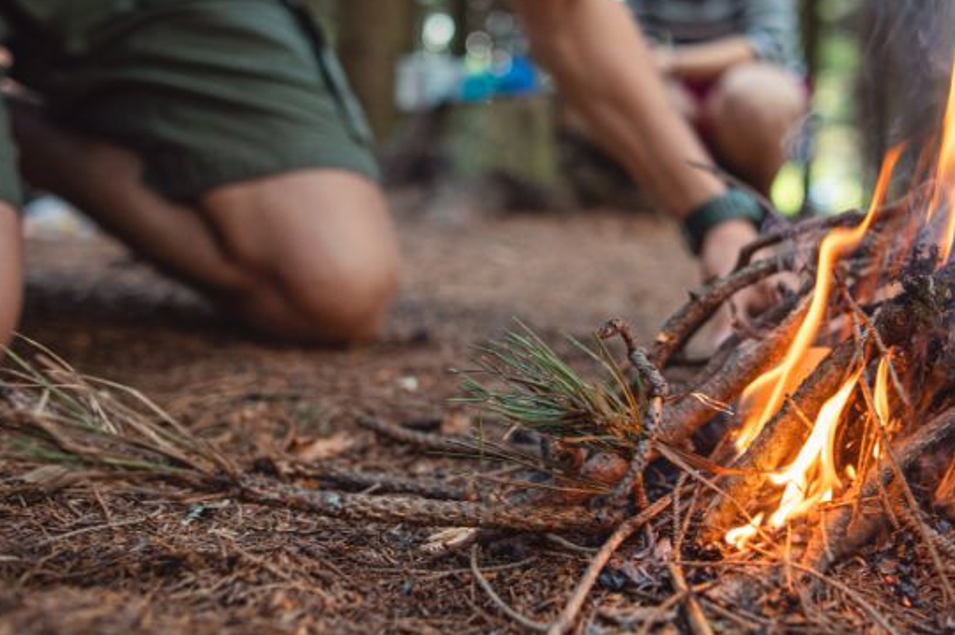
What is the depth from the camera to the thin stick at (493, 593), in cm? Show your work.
Edges: (468, 557), (543, 634)
Physical size across the line of sight: about 5.9 cm
Apparent size = sqrt((543 - 468)^2 + (634 - 557)^2) = 107 px
Focal length: about 1270 px
Distance from the camera = focal length * physical size / apparent size = 1270 * 5.9 / 107 = 70.0 cm
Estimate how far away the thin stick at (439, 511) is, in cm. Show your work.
Edges: (234, 494), (599, 525)
Physical size across the line of sight: about 21.9 cm
Apparent size = sqrt((599 - 234)^2 + (525 - 494)^2) = 366 px
Distance from the camera = focal length * physical size / apparent size = 1270 * 21.9 / 366 = 76.0 cm
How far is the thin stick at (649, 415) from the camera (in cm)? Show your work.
Edges: (620, 320), (639, 503)
Physical size across the line of sight: about 10.9 cm
Apparent size = sqrt((639 - 620)^2 + (503 - 320)^2) = 184 px
Distance from the camera = focal length * physical size / apparent size = 1270 * 10.9 / 184 = 75.2 cm
